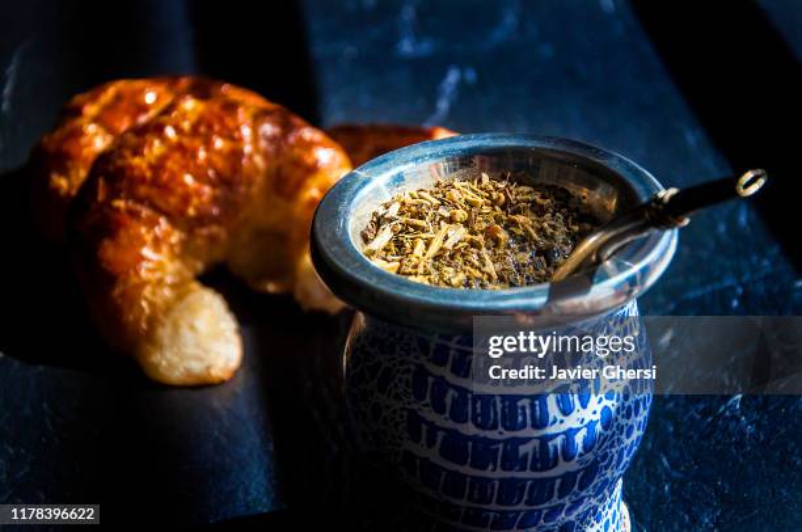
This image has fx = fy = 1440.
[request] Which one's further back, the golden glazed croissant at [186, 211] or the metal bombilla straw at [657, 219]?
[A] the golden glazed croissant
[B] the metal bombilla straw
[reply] A
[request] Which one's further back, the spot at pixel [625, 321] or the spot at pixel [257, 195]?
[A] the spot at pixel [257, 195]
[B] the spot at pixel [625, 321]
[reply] A
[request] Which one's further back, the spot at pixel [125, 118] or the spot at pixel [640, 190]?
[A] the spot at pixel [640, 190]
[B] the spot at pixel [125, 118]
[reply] B
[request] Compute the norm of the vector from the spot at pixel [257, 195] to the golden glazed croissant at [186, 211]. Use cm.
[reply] 2.3 cm.
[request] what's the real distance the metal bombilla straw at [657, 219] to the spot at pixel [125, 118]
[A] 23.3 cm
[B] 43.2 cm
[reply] A
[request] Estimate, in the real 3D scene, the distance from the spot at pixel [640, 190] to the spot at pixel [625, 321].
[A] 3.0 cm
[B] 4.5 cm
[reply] A
